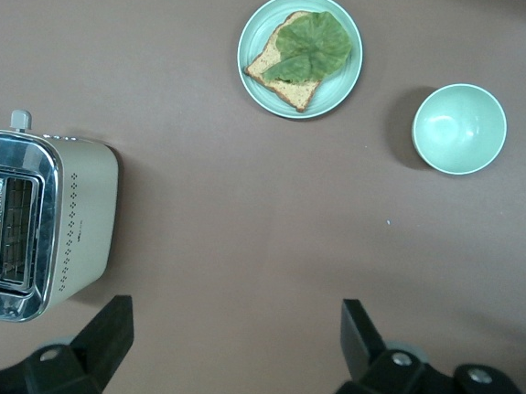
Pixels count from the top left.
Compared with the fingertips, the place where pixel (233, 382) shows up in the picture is lower.
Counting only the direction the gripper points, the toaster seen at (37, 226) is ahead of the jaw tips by 29.2 centimeters.
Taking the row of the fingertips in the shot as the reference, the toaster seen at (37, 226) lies above it.
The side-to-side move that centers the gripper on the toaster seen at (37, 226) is 27.9 centimeters left.
